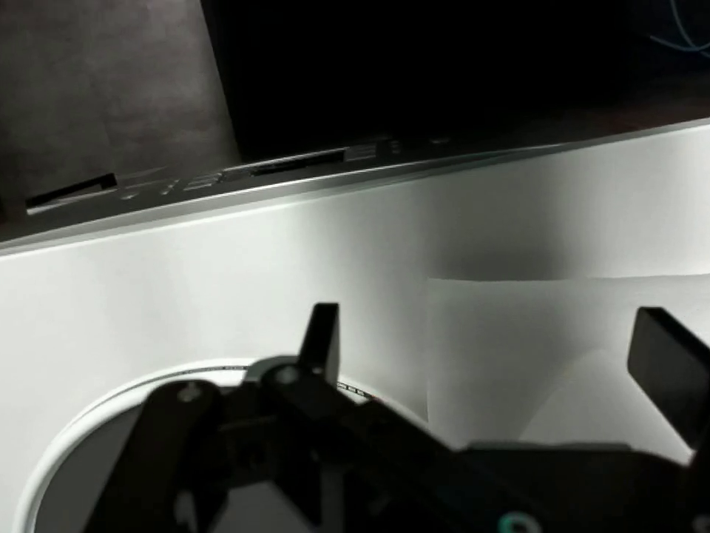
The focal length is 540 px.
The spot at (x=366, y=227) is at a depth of 42.8 cm.
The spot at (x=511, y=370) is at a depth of 44.9 cm.
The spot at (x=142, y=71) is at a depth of 128.3 cm.
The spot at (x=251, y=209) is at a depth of 43.5 cm.
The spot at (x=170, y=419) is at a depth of 10.1 cm.
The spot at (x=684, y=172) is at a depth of 39.1 cm.
